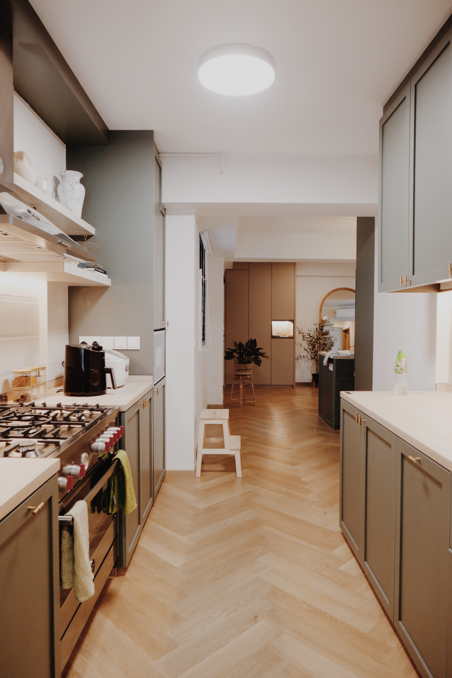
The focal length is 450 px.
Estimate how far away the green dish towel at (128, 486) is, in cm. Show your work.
Edges: (117, 451), (128, 514)
Actual span ≈ 29.8 cm
Span in pixels = sqrt((128 - 117)^2 + (514 - 451)^2) = 64 px
Distance from the camera = focal length * actual span / span in pixels = 450 * 29.8 / 64 = 209.5 cm
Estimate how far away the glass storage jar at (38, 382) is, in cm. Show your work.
Edges: (32, 365), (39, 395)
Actual span ≈ 18.7 cm
Span in pixels = sqrt((39 - 32)^2 + (395 - 365)^2) = 31 px
Distance from the camera = focal length * actual span / span in pixels = 450 * 18.7 / 31 = 271.5 cm
